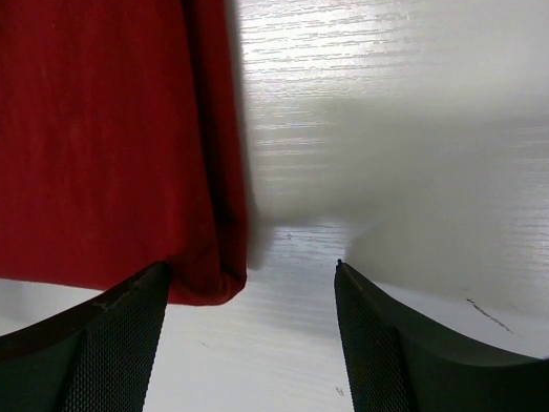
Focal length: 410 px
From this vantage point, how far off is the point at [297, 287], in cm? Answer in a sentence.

The z-distance from the camera to the point at [297, 287] is 16.3 centimeters.

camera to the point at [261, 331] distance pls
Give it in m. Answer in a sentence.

The z-distance from the camera to the point at [261, 331] is 0.180 meters.

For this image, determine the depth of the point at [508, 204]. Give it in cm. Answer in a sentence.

The point at [508, 204] sits 12.4 centimeters from the camera.

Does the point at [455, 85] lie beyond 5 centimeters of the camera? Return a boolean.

True

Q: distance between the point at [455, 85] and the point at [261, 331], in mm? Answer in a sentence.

The point at [261, 331] lies at a distance from the point at [455, 85] of about 122 millimeters.

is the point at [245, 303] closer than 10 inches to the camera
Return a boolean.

True

